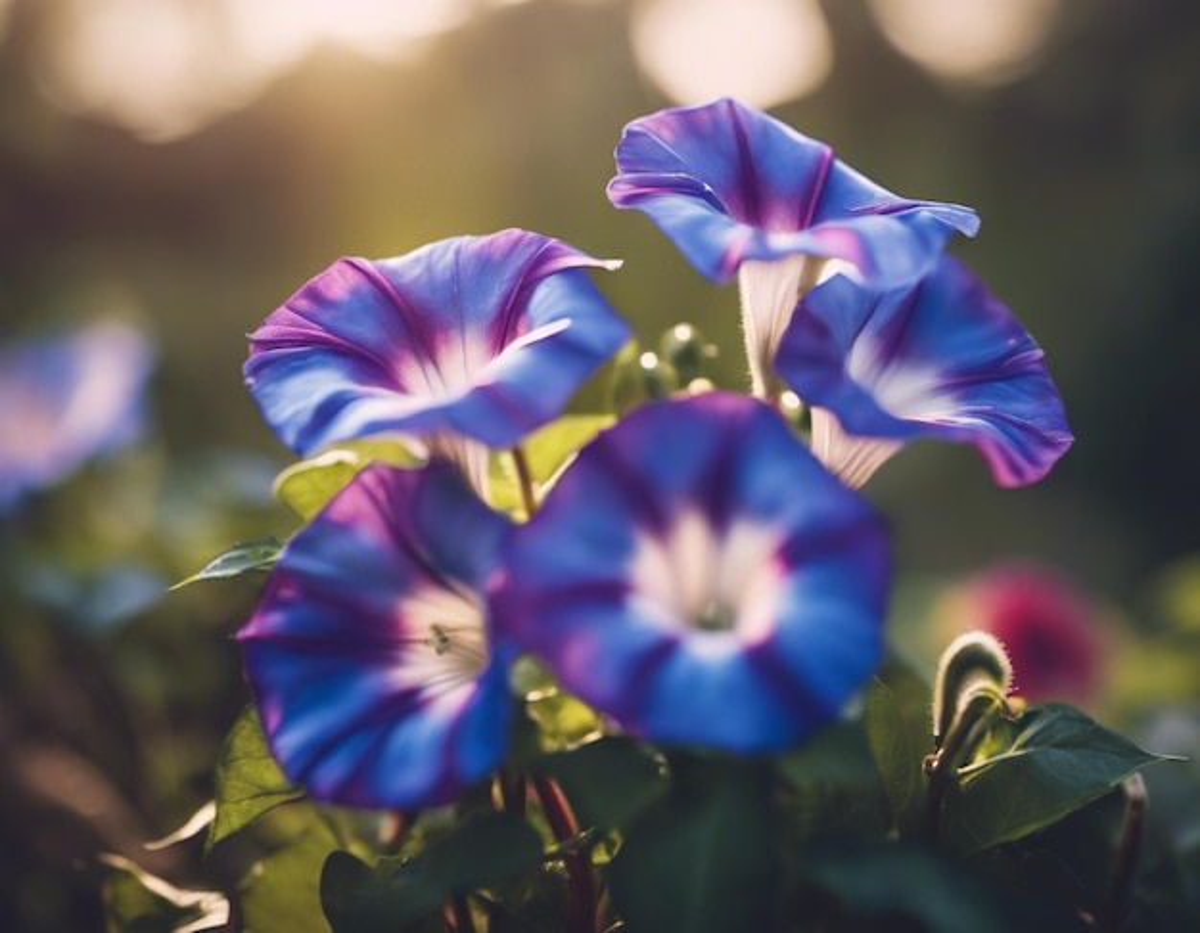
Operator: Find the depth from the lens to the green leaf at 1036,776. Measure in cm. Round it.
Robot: 42
